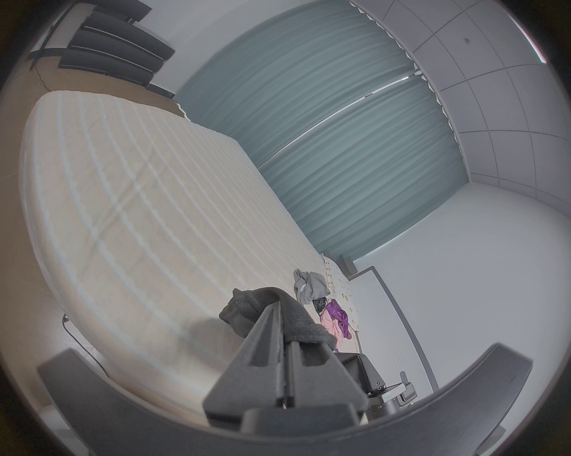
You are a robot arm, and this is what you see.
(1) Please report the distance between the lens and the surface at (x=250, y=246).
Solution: About 0.60 m.
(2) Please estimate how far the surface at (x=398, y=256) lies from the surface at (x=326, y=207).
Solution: About 1.03 m.
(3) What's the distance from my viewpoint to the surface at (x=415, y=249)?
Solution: About 1.41 m.
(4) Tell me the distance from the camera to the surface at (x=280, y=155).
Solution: About 1.61 m.
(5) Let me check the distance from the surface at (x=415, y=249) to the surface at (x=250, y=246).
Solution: About 1.81 m.
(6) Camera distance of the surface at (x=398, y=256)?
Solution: About 1.53 m.
